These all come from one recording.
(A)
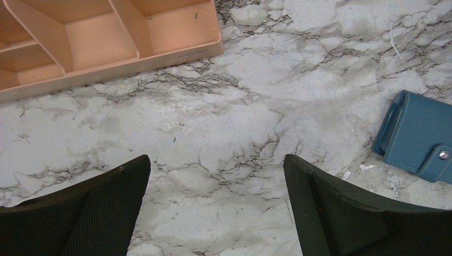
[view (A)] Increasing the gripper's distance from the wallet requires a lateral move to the left.
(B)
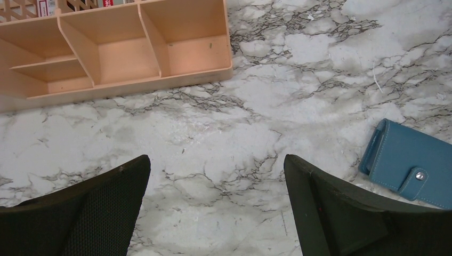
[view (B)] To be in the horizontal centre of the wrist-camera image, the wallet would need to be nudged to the left.
